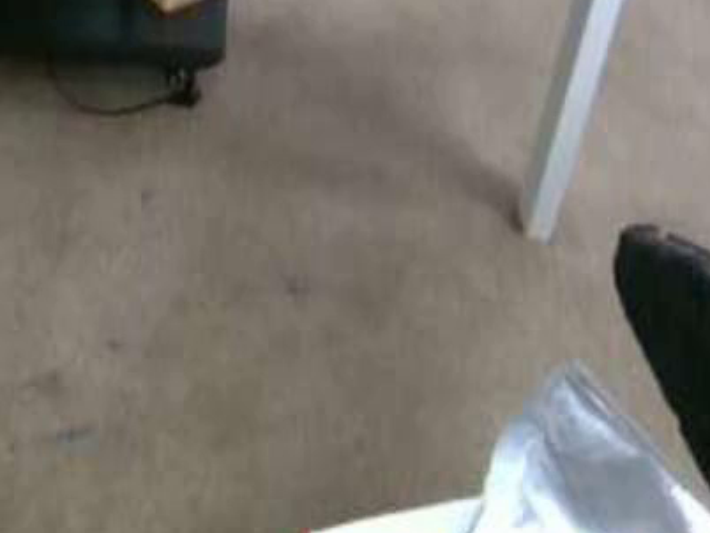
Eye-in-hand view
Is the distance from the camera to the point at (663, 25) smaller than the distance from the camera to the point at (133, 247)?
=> No
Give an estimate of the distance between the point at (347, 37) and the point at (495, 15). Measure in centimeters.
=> ~25.0 centimetres
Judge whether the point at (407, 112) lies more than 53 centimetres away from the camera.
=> Yes
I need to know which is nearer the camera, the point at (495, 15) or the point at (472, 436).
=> The point at (472, 436)
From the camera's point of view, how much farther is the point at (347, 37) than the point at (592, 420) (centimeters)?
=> ~78.5 centimetres
